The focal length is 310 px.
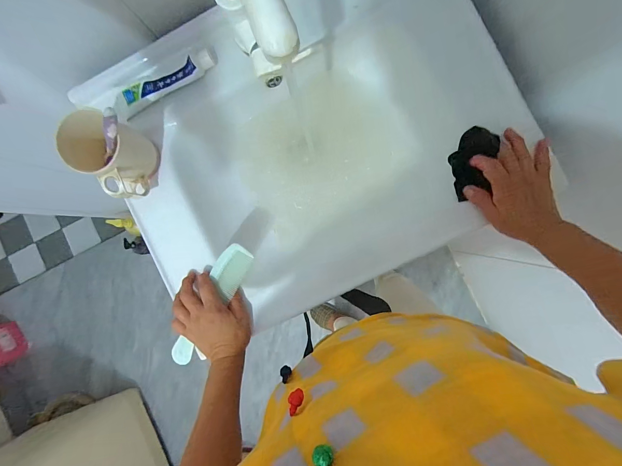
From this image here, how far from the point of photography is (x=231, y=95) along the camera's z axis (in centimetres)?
52.9

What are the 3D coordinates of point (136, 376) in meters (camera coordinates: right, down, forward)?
(-0.724, 0.595, 1.270)

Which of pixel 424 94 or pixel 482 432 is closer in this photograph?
pixel 482 432

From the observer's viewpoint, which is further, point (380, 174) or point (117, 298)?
point (117, 298)

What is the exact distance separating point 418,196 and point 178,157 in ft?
1.298

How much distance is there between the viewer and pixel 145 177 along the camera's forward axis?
18.58 inches

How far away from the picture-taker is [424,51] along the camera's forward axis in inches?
18.25

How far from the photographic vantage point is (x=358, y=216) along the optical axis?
0.515 metres

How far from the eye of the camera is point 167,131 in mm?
494

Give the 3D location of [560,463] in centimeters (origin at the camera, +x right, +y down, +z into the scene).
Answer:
(11.5, 10.6, 14.1)

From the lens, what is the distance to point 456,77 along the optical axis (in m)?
0.456

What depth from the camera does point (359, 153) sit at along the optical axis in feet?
1.723

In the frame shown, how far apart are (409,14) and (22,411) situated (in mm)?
1873

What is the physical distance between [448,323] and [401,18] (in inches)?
17.43

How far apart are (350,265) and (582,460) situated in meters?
0.369

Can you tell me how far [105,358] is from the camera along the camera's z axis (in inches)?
52.89

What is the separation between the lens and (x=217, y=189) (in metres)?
0.533

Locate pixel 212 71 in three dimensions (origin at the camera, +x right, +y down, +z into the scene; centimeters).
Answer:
(-16.3, -26.9, 50.8)

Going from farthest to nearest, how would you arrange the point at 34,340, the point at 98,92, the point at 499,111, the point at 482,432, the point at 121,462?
the point at 34,340 → the point at 121,462 → the point at 98,92 → the point at 499,111 → the point at 482,432

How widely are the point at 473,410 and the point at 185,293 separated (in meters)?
0.392

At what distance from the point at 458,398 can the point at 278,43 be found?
0.836ft

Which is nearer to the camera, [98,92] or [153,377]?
[98,92]

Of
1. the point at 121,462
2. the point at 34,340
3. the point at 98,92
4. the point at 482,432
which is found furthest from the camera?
the point at 34,340
